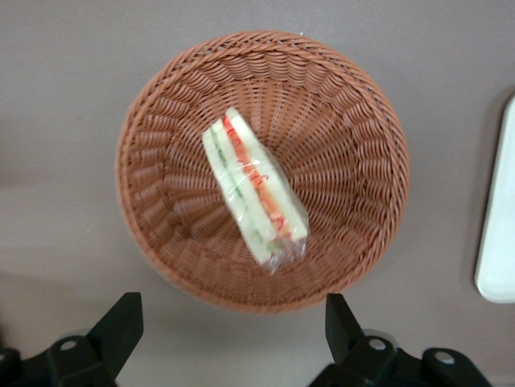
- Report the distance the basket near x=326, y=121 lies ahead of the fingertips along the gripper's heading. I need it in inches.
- Only counting the approach direction, the basket near x=326, y=121 is forward of the fingertip plane by 7.3in.
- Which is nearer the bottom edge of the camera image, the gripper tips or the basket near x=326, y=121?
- The gripper tips are nearer the bottom of the camera image than the basket near x=326, y=121.
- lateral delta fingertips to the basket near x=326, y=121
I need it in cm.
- For the fingers to line up with the basket near x=326, y=121, the hand should shift 8.3cm to the right.
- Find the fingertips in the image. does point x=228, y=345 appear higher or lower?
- In the image, point x=228, y=345 appears lower than the fingertips.
